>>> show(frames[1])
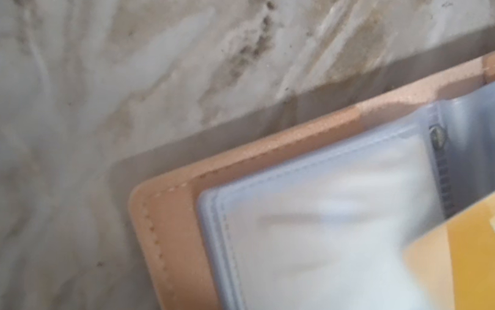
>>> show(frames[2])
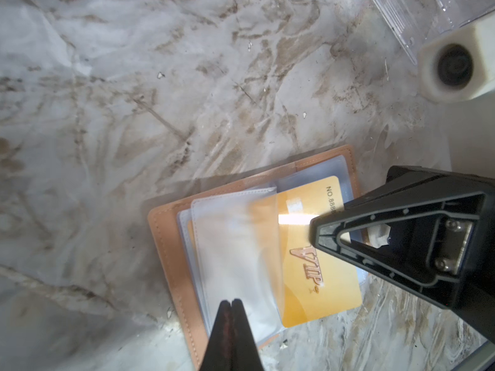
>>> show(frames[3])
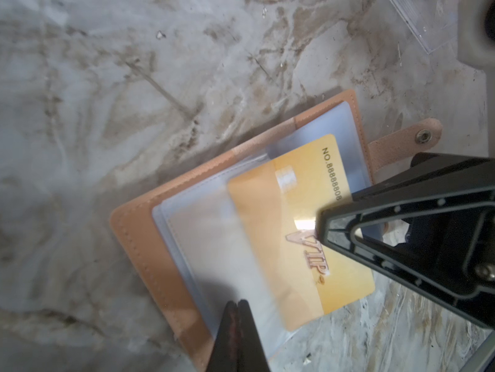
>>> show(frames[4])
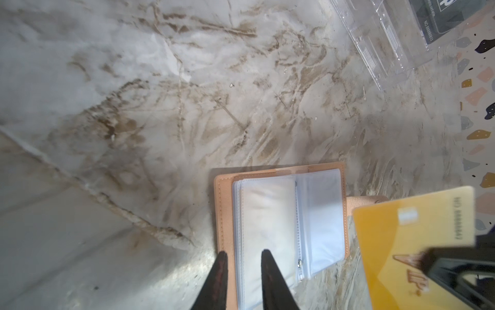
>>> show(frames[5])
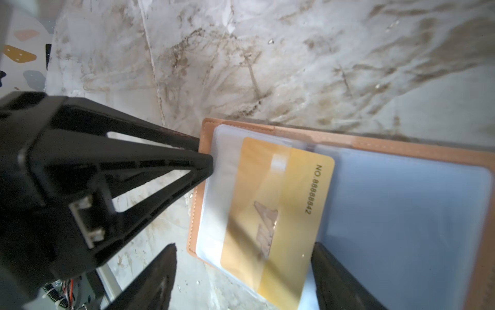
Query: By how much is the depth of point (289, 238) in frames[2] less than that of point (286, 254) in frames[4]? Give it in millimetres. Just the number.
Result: 29
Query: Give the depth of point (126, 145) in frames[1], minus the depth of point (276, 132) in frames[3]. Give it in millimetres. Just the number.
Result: -22
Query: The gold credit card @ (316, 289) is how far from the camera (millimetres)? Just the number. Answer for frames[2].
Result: 130
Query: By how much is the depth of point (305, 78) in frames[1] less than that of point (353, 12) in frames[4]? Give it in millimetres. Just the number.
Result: 117
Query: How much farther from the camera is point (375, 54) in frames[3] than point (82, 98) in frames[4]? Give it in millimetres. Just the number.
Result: 81
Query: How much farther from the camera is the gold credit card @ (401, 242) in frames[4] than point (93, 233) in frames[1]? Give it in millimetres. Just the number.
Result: 39
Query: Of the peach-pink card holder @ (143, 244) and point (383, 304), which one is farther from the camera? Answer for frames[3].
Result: point (383, 304)
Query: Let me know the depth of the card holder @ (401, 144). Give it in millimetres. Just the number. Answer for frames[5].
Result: 83
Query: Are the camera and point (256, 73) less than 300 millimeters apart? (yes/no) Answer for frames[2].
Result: yes
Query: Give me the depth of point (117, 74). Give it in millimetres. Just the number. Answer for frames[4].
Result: 103
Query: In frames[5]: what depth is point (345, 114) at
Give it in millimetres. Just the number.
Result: 96
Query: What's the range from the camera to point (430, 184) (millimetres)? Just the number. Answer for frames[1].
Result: 112
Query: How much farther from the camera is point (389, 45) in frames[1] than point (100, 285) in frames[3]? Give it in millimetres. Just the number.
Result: 36
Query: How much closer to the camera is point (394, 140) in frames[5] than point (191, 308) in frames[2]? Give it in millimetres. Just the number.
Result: 29
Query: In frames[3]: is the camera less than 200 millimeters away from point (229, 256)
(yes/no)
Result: yes
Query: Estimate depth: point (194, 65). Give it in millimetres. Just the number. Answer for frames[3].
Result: 99
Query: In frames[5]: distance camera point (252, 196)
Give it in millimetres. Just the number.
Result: 109
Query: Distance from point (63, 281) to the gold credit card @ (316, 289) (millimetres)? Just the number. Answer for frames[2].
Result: 136
